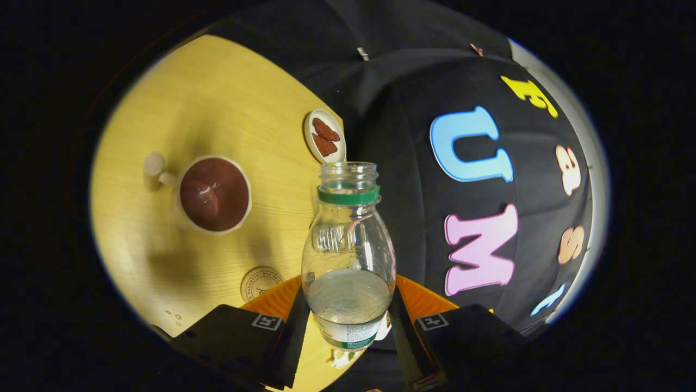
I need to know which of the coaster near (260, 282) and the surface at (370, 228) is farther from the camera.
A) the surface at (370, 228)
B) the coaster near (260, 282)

B

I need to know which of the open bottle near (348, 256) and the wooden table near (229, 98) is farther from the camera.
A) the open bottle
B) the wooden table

B

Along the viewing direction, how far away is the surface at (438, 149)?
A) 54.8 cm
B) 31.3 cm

A

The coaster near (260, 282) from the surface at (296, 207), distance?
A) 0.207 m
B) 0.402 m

A

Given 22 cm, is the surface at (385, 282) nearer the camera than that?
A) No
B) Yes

B

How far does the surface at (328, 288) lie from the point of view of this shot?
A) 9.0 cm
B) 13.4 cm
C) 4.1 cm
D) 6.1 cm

A

